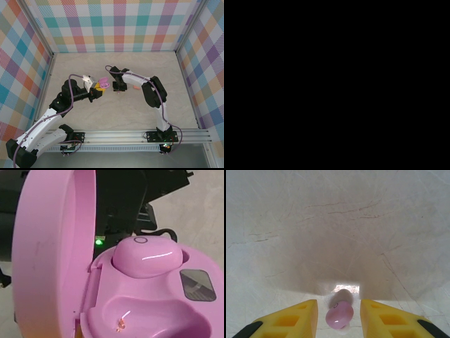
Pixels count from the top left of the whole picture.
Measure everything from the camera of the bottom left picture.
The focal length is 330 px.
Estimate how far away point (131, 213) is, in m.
0.193
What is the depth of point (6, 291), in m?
0.417
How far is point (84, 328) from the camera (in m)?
0.077
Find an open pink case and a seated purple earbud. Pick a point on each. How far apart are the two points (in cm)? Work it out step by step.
Open pink case: at (165, 334), depth ≈ 7.9 cm
Seated purple earbud: at (144, 257), depth ≈ 9.4 cm
Difference across the image ≈ 1.8 cm
Depth difference = 9.4 − 7.9 = 1.5 cm
Distance = √(difference across the image² + depth difference²) = √(1.8² + 1.5²) = 2.3 cm
